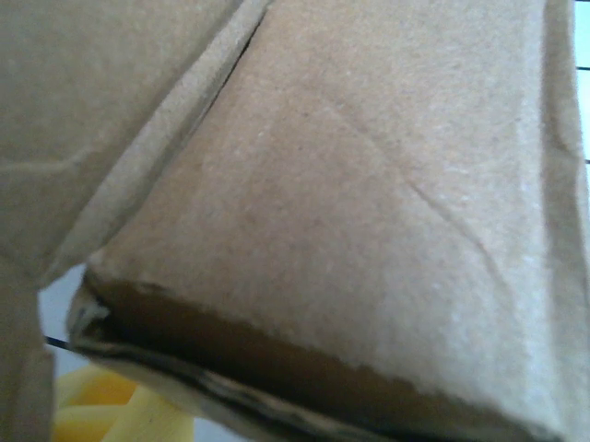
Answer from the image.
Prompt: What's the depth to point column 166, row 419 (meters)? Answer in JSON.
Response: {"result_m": 0.060}

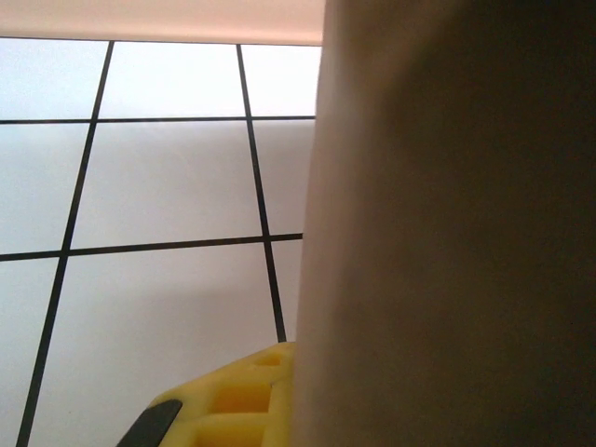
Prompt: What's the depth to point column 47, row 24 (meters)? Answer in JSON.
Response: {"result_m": 0.297}

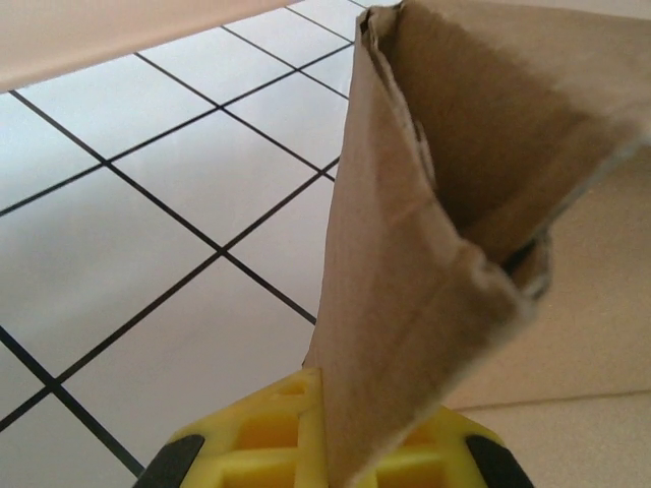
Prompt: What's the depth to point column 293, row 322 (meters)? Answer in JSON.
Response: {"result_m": 0.210}

